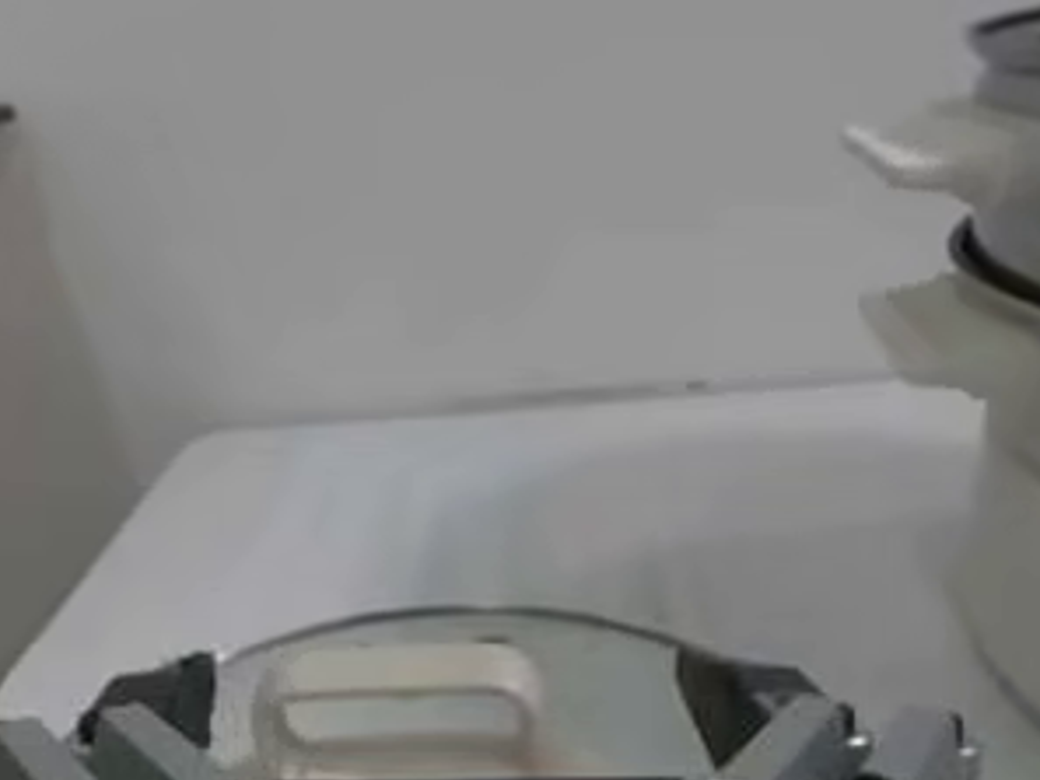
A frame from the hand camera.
> Let's figure out how wide the white handle seen at (950, 344) is.
A. 2.7 cm B. 1.3 cm
A
